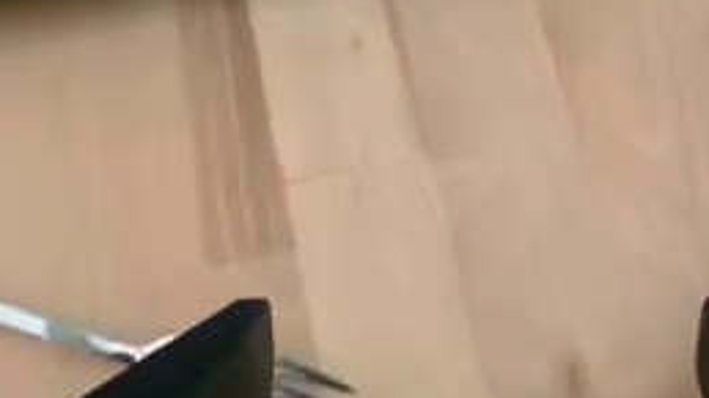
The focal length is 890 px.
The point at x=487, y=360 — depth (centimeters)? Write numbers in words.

Twenty-seven centimetres

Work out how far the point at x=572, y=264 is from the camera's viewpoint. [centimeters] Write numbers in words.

Twenty-seven centimetres

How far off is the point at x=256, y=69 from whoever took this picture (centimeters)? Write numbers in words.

Twenty-nine centimetres

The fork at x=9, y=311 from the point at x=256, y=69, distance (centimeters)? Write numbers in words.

Ten centimetres

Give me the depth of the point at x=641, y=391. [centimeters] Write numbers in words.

Twenty-six centimetres

